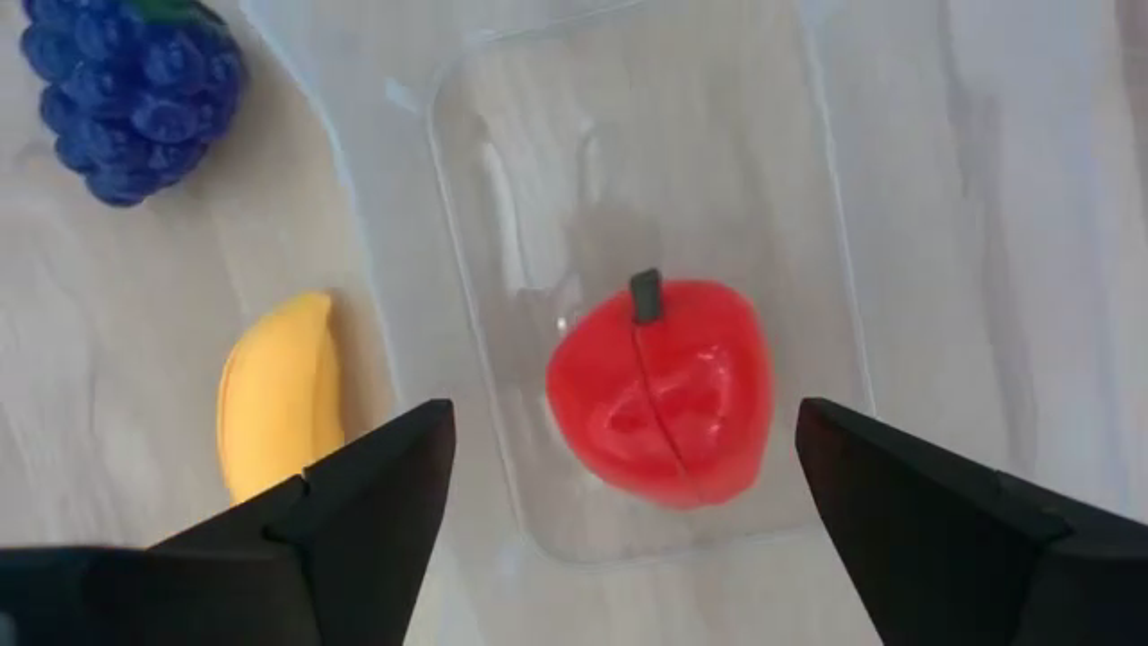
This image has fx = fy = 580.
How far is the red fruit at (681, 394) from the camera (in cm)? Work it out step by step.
True size ≈ 5.4 cm
Edge pixels: (547, 394), (772, 394)
Apparent size = 772 - 547 = 225 px
Distance from the camera = focal length · true size / apparent size = 580 · 5.4 / 225 = 13.9 cm
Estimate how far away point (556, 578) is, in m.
0.193
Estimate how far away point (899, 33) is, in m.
0.169
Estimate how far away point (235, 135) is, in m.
0.184
